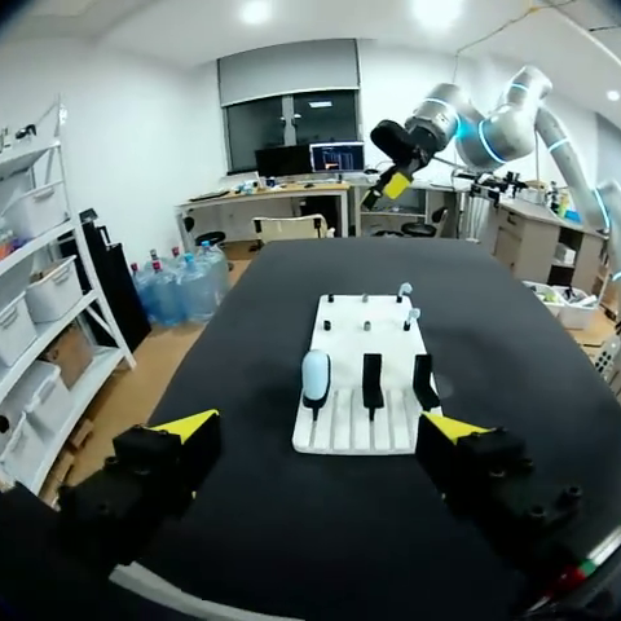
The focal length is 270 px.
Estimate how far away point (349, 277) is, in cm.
56.6
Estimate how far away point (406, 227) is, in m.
2.05
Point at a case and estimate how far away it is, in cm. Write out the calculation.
Location: (317, 375)
Endpoints: (316, 349), (316, 409)
Apparent span = 409 - 349 = 60 px
Physical span ≈ 6.0 cm
Distance from the camera = focal length · physical span / apparent span = 270 · 6.0 / 60 = 27.0 cm
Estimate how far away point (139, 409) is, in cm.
116.2
